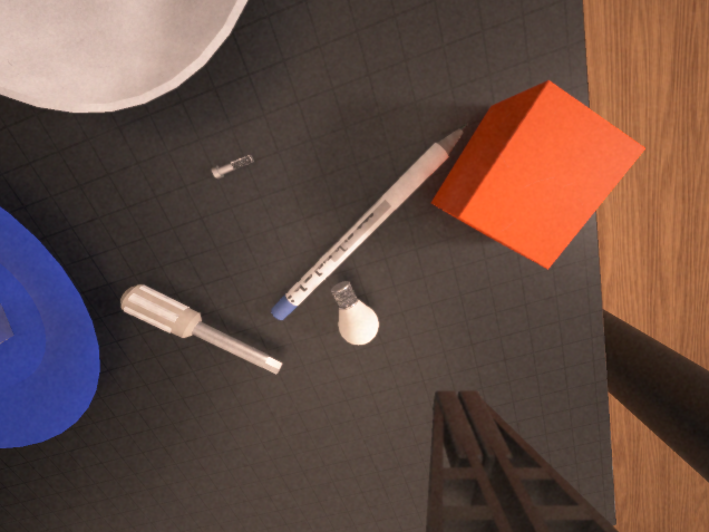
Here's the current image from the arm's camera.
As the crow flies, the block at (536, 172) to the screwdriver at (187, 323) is 0.187 meters.
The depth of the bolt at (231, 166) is 0.149 meters.
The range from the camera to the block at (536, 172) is 0.109 meters.
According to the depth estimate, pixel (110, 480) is 0.232 meters from the camera.
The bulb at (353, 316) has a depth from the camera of 0.160 meters.
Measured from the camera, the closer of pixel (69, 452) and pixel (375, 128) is pixel (375, 128).
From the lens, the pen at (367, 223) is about 0.153 meters away.
